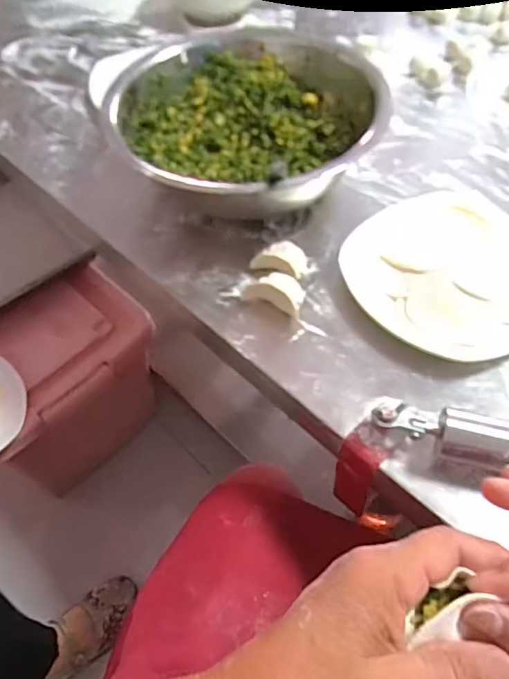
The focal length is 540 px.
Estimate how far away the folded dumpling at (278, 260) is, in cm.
49.8
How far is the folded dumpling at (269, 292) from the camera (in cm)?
47.7
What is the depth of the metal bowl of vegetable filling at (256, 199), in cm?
56.4
